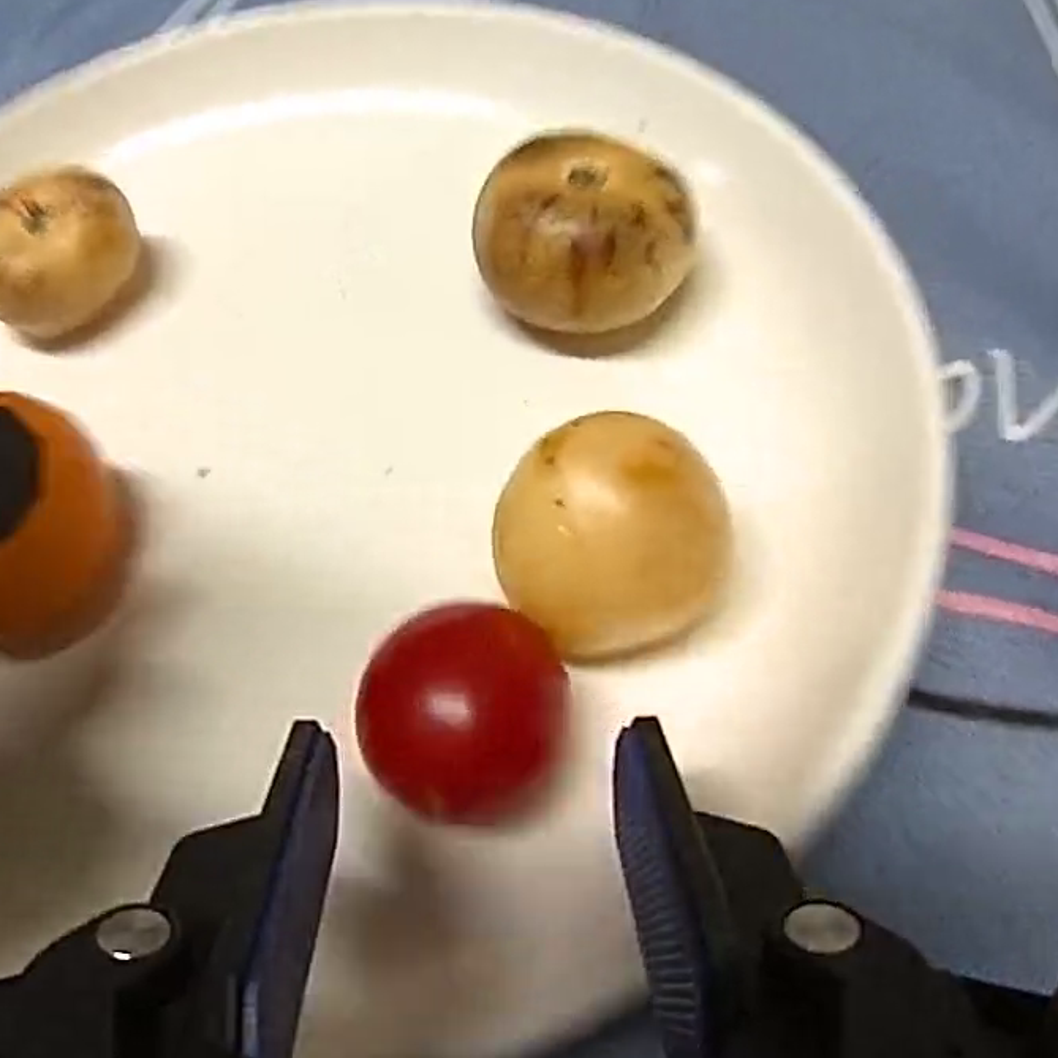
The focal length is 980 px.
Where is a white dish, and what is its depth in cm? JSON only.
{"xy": [315, 402], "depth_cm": 19.8}
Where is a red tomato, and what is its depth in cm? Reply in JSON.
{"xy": [464, 695], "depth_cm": 13.0}
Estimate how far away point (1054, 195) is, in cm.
21.6
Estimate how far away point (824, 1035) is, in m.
0.063
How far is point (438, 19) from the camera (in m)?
0.232
